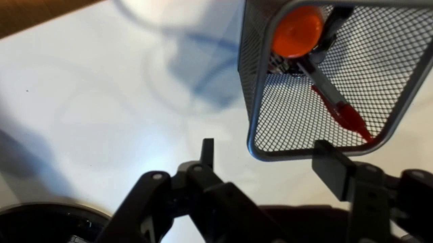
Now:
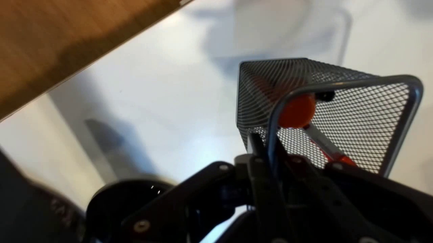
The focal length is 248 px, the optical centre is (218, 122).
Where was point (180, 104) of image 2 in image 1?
[112, 117]
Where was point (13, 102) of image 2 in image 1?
out of view
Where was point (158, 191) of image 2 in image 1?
[75, 219]
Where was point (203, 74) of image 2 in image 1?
[147, 84]
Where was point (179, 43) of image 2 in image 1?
[115, 40]
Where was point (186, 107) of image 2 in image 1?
[120, 121]
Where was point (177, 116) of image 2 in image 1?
[108, 132]
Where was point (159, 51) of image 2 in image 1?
[87, 46]
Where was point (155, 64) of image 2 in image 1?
[79, 63]
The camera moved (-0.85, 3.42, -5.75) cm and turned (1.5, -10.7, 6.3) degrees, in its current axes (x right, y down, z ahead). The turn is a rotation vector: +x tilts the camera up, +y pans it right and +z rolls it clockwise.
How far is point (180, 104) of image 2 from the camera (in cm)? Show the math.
Match in image 1: (112, 117)
Lens distortion: small
With the camera's turn undone = (112, 117) rotated by (-1.5, 10.7, -6.3) degrees = (164, 132)
Parallax in y = 132 - 104 = 28 px
Pixels from centre = 132 - 122 = 10 px
Depth = (focal length × move down - pixels from centre × move ahead) / parallax = (248 × 3.42 - 10 × (-5.75)) / 28 = (848.16 - (-57.5)) / 28 = 905.66 / 28 = 32.3 cm
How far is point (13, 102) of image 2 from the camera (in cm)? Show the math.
Match in image 1: out of view, so can't triangulate
Depth ≈ 110.8 cm
